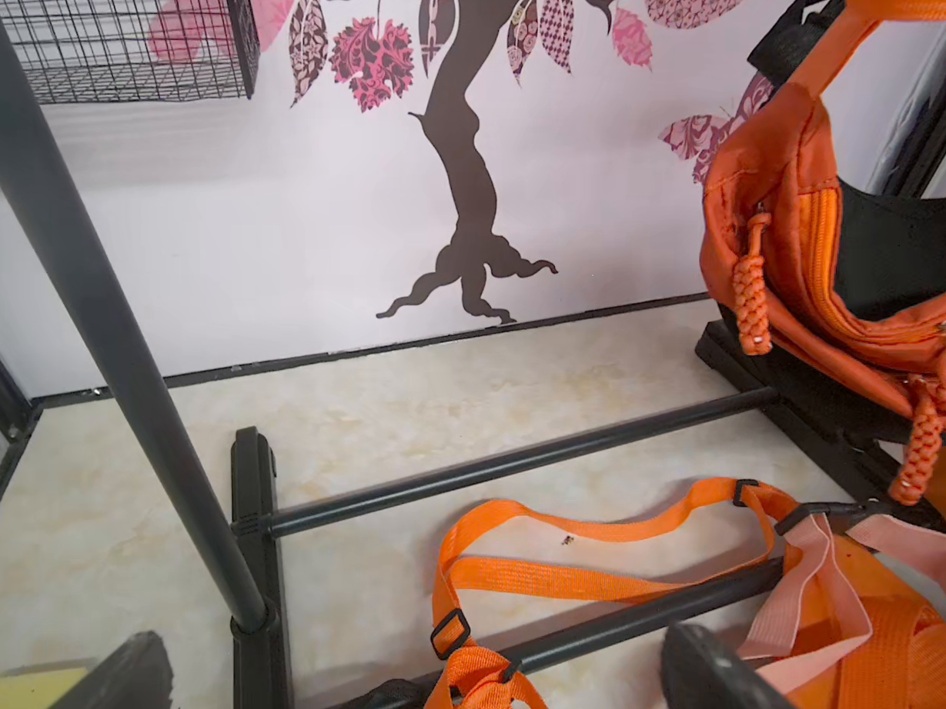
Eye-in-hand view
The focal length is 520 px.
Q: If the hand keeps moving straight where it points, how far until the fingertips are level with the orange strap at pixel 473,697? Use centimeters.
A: Roughly 13.6 centimeters ahead of the tips.
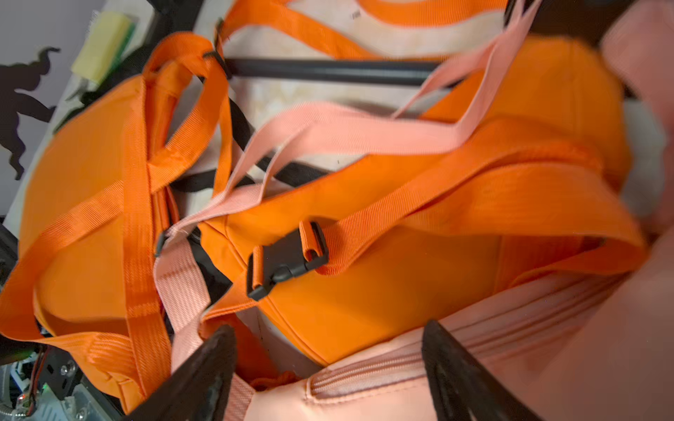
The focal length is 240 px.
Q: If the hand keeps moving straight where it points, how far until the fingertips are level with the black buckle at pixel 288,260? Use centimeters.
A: Roughly 7.2 centimeters ahead of the tips.
